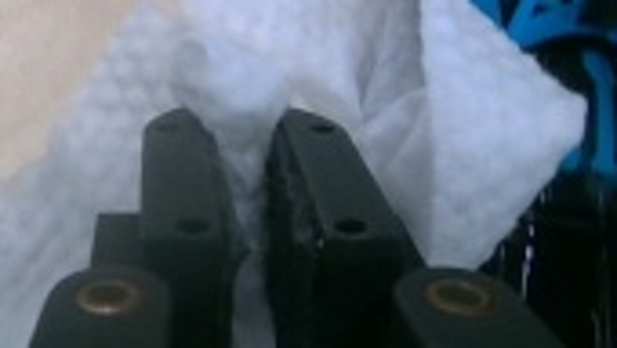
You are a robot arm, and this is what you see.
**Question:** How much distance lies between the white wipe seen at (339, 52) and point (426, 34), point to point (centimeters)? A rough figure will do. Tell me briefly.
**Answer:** That's roughly 1 cm.

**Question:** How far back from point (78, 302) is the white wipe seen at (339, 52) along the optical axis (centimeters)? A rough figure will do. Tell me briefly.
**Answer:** Close to 4 cm.

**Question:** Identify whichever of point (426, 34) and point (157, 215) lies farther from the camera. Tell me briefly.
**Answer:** It's point (426, 34).

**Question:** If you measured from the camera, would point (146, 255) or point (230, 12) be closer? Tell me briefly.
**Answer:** Point (146, 255) is closer to the camera.

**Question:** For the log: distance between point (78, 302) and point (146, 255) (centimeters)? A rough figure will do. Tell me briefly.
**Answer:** My estimate is 1 cm.

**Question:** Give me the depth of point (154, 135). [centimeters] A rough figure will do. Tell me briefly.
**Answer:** Its depth is about 9 cm.

